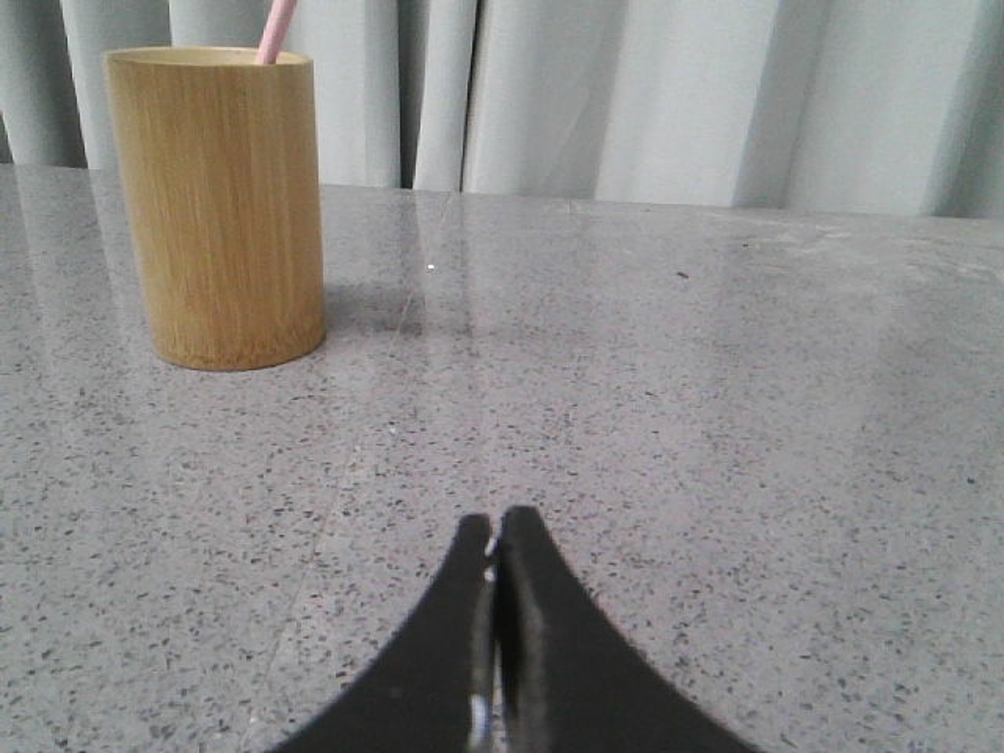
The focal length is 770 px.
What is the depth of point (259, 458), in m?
0.283
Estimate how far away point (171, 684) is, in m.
0.192
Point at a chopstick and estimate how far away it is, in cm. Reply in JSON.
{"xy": [278, 29], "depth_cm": 29.6}
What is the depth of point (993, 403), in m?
0.352
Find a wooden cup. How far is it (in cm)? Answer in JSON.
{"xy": [221, 206], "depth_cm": 31.0}
